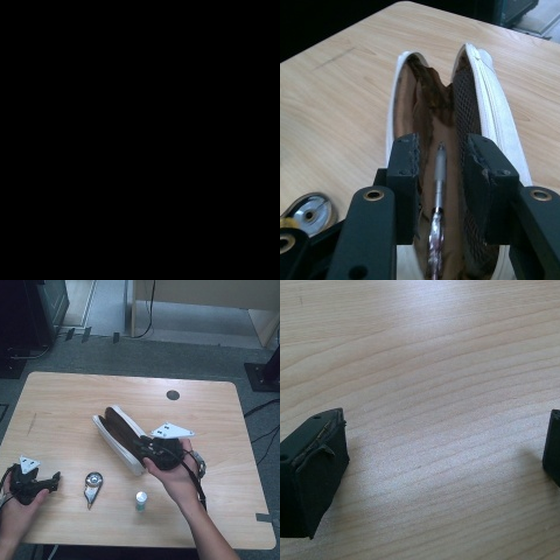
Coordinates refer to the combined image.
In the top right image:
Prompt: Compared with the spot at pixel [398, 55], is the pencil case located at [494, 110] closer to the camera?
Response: Yep.

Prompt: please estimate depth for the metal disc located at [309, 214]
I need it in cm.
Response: 23.7 centimeters.

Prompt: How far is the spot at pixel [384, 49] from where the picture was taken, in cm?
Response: 44.1 centimeters.

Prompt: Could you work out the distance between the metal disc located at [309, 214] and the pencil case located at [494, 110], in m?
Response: 0.189 meters.

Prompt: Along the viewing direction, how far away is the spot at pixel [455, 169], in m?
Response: 0.257 meters.

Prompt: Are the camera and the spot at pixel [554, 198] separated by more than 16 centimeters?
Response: Nope.

